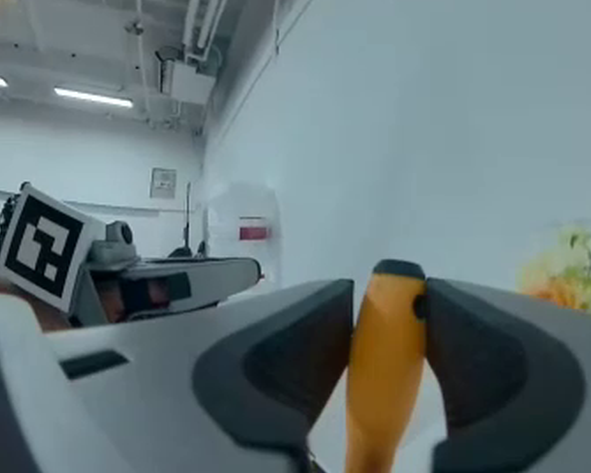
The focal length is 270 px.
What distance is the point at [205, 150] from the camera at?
168.0 inches
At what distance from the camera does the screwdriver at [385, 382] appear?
4.3 inches
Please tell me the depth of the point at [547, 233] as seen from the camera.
9.9 inches
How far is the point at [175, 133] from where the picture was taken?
174.6 inches
